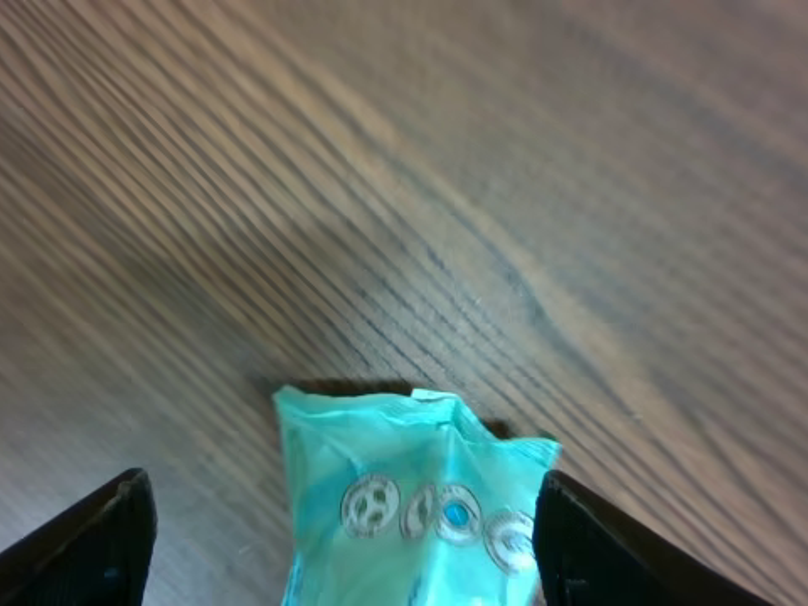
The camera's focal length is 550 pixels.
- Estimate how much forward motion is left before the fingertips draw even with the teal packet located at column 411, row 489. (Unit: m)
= 0.045
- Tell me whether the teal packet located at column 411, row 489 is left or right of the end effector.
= right
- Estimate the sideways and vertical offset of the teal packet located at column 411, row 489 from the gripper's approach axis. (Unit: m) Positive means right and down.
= (0.019, 0.040)
